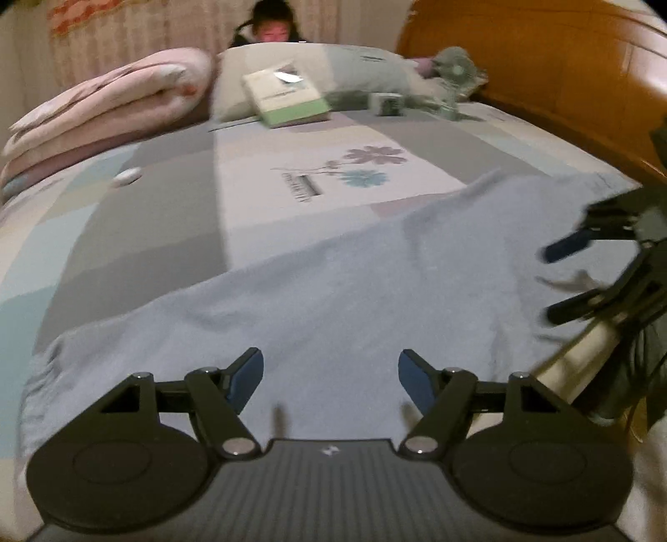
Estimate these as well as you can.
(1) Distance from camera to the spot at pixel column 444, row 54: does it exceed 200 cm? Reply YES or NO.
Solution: NO
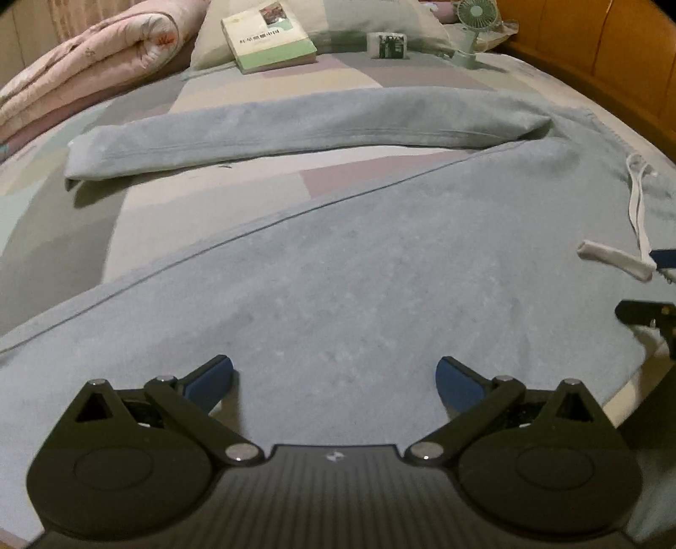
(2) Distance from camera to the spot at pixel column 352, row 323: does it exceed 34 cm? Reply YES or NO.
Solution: NO
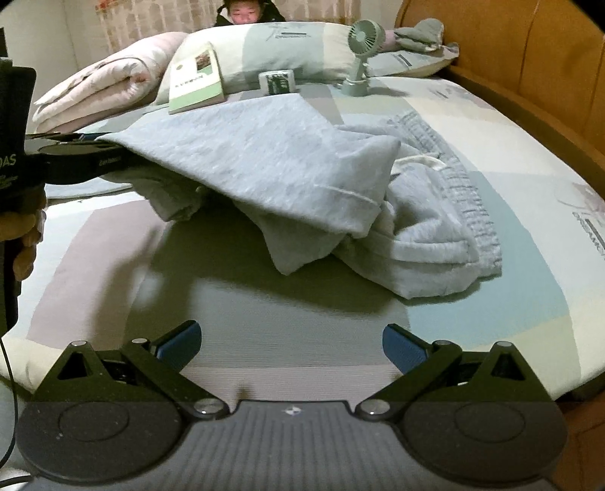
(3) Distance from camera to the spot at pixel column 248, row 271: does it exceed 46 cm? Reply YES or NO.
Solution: NO
